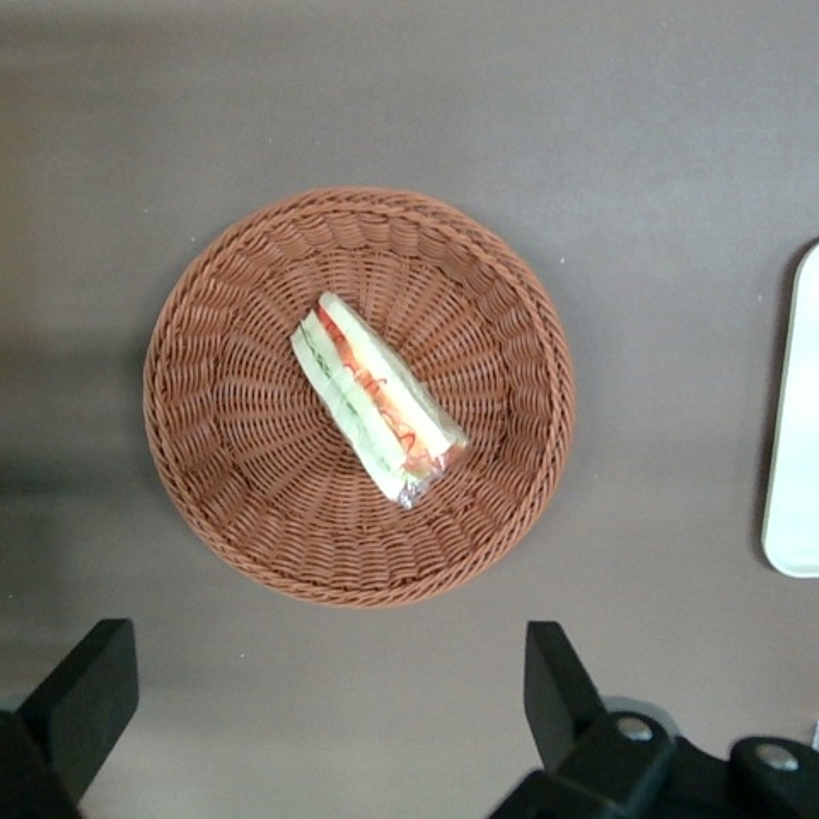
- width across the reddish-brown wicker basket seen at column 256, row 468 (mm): 290
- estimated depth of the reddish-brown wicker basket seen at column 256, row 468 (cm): 51
